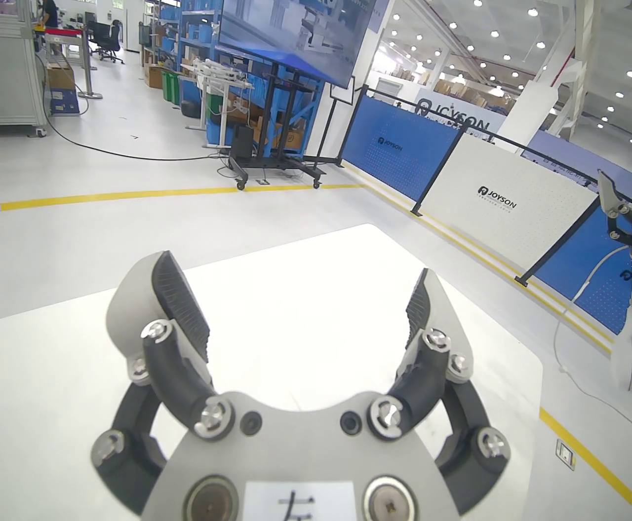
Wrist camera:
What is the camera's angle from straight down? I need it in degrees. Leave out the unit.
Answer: 53
